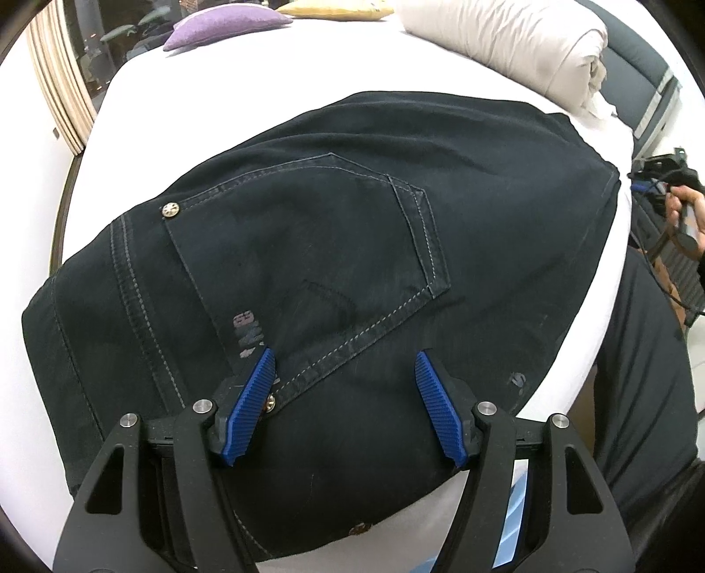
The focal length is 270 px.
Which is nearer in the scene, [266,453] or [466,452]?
[466,452]

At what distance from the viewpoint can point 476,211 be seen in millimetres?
148

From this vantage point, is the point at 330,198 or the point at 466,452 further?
the point at 330,198

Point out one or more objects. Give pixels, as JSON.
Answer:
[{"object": "purple cushion", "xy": [220, 26]}, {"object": "white bed", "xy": [132, 114]}, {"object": "rolled cream duvet", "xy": [519, 44]}, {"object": "yellow cushion", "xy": [334, 9]}]

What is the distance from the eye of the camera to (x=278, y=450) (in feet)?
0.318

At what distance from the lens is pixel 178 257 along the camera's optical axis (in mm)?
112

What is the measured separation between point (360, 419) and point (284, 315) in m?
0.056

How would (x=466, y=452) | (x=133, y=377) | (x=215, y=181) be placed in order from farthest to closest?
(x=215, y=181) > (x=133, y=377) > (x=466, y=452)

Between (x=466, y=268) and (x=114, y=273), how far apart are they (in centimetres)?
18.0

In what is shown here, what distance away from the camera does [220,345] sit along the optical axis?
0.110m

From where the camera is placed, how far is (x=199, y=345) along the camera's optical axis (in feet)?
0.348

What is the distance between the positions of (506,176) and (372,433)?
0.187 m

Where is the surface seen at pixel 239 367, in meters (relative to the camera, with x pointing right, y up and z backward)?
(-0.046, -0.034, -0.109)

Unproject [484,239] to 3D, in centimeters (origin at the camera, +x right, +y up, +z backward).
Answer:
(8.0, 2.9, -14.3)

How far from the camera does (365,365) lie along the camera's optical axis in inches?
4.55

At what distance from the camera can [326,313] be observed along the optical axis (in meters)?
0.118

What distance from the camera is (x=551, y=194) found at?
0.526ft

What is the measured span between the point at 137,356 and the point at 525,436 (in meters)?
0.155
